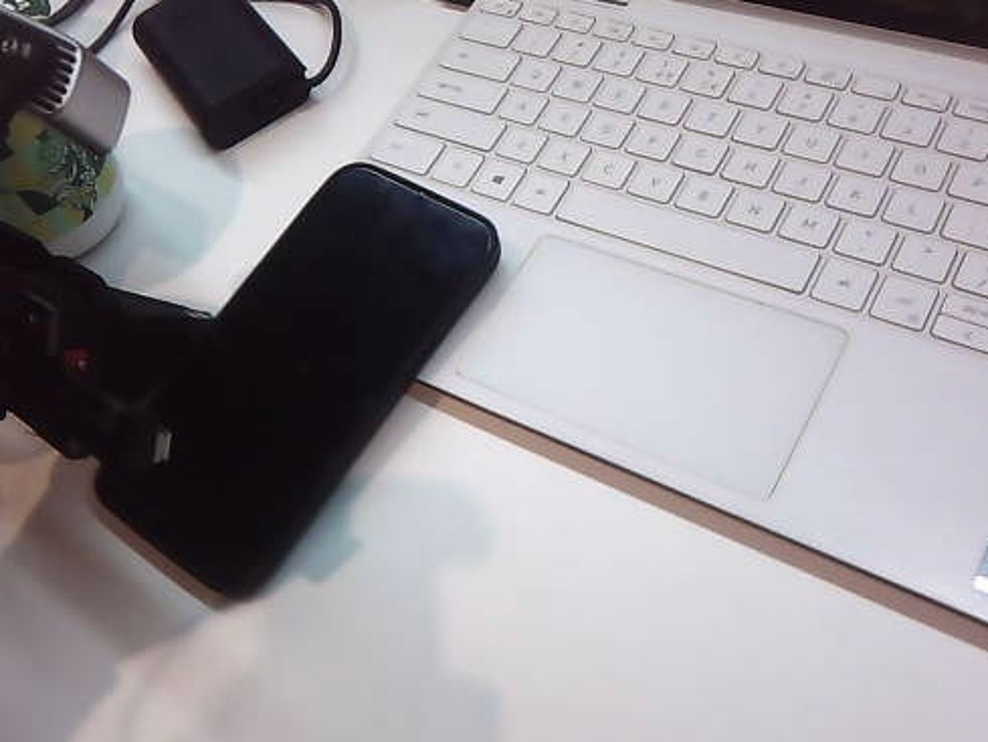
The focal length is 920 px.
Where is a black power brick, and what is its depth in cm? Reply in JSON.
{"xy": [223, 57], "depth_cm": 41.6}
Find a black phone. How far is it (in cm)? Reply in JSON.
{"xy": [322, 346], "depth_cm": 33.2}
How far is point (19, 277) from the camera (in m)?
0.267
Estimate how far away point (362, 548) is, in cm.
30.8
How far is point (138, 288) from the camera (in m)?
0.387
